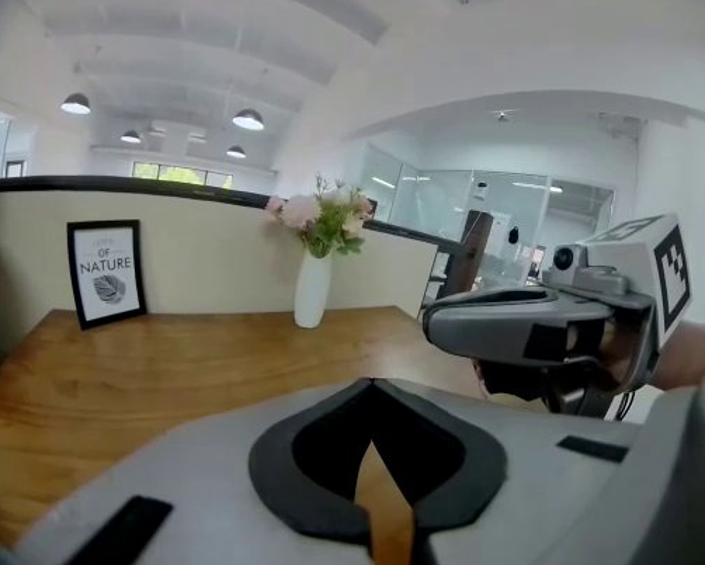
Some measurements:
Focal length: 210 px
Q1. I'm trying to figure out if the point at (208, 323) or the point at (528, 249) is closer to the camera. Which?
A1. the point at (208, 323)

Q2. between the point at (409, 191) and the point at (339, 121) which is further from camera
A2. the point at (409, 191)

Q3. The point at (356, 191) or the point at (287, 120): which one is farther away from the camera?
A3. the point at (287, 120)

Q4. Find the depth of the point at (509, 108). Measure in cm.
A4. 109 centimetres

